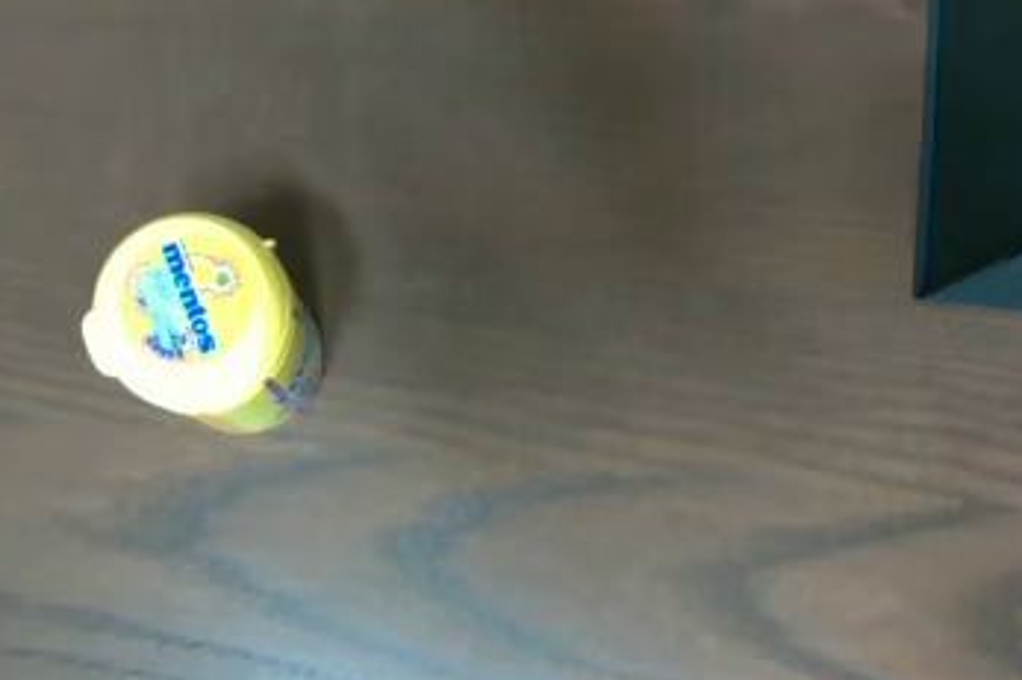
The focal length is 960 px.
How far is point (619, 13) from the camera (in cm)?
36.2
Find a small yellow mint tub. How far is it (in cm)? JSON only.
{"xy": [198, 322], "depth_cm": 26.2}
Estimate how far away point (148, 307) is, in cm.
26.3
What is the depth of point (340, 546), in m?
0.348
